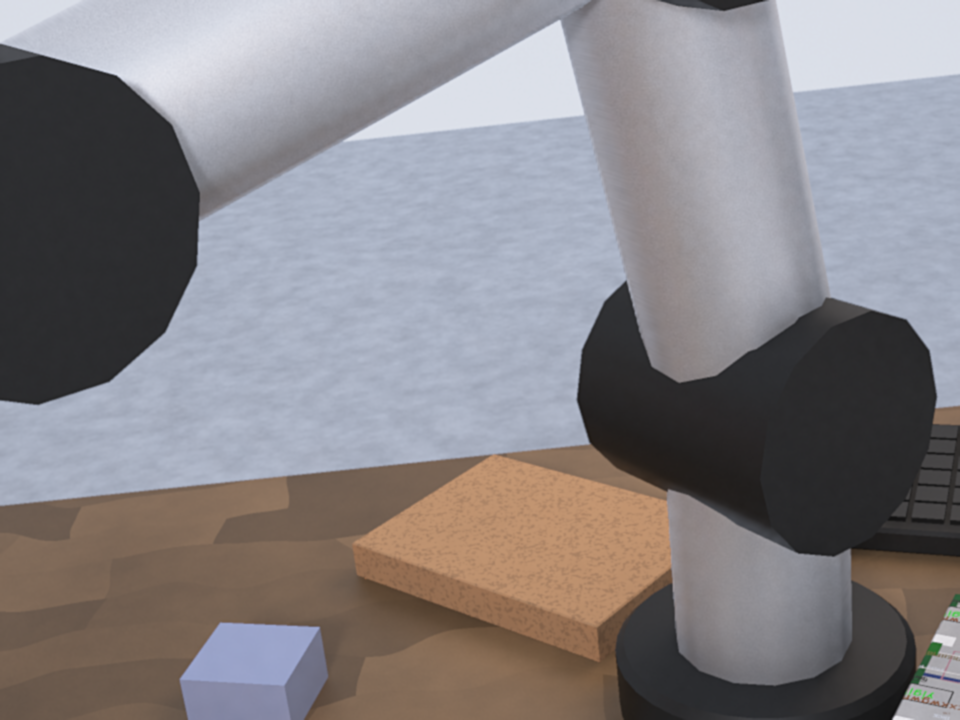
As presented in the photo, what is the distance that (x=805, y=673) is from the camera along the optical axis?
2.106 ft

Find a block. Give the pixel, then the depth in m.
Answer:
(255, 673), 0.706 m

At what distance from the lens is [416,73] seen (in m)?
0.487

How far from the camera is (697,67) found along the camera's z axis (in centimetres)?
52.5

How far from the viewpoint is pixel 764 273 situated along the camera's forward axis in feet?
1.857

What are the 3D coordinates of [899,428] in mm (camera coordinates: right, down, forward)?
(165, 27, 608)

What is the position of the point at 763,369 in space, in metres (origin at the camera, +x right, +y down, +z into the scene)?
(0.105, 0.004, 0.571)

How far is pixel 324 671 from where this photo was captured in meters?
0.743

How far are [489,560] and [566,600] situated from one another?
5.9 cm

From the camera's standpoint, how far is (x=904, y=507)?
0.805m

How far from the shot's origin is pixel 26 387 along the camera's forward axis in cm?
44.0

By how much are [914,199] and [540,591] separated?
130.55 inches

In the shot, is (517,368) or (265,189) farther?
(265,189)

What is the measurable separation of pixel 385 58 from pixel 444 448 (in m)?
2.362

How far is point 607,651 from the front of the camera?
2.417 ft

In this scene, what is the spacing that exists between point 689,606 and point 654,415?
0.093 m

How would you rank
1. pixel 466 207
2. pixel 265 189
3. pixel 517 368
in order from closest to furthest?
1. pixel 517 368
2. pixel 466 207
3. pixel 265 189

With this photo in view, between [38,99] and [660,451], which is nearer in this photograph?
[38,99]
